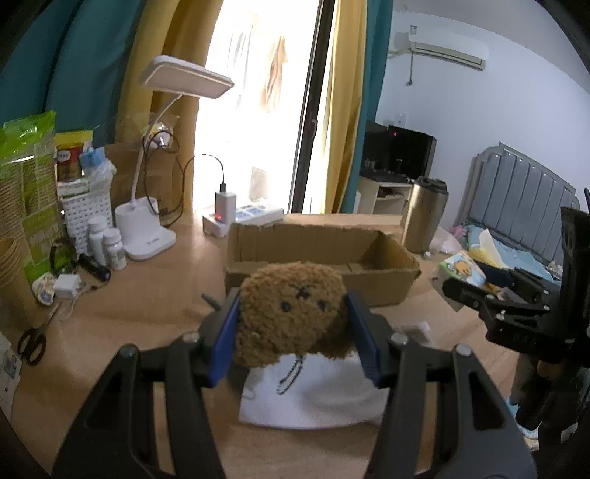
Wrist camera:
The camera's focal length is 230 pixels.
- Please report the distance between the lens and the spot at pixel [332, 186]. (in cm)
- 111.2 cm
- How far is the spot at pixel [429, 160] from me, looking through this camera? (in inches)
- 64.3 in
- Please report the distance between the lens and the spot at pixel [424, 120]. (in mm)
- 1686 mm
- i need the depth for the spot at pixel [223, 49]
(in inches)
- 45.8 in
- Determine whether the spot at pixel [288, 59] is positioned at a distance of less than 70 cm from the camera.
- no
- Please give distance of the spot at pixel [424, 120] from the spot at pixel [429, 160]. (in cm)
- 46.5 cm
